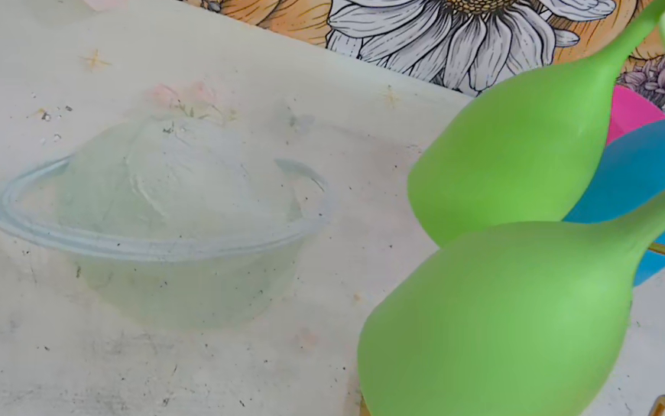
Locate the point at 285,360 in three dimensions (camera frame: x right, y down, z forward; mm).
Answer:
(-36, 104, 380)

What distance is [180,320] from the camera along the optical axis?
362 mm

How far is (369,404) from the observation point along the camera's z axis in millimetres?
227

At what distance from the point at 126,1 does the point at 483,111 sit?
15.88 inches

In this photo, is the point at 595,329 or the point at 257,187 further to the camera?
the point at 257,187

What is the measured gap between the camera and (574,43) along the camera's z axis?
2.209 feet

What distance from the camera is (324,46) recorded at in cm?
64.2

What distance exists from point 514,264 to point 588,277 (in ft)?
0.075

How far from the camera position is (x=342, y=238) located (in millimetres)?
466

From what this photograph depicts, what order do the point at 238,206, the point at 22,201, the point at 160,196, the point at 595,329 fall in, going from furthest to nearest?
the point at 238,206 → the point at 160,196 → the point at 22,201 → the point at 595,329

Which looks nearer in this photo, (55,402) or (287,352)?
(55,402)

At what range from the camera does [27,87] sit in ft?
1.349

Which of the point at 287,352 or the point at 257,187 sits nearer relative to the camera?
the point at 287,352

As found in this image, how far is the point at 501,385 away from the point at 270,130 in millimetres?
364

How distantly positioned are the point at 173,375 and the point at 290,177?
20.3 cm

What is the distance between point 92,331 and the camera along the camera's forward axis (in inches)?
13.08

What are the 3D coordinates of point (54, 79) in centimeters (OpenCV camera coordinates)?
(-23.8, -10.3, 42.6)

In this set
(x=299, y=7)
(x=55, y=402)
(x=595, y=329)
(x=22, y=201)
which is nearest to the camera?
(x=595, y=329)

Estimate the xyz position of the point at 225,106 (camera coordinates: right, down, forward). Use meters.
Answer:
(-0.105, -0.093, 0.494)

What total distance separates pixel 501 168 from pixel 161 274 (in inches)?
9.65

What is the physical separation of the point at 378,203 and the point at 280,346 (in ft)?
0.596

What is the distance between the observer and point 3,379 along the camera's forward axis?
0.975ft

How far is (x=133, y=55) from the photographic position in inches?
18.91
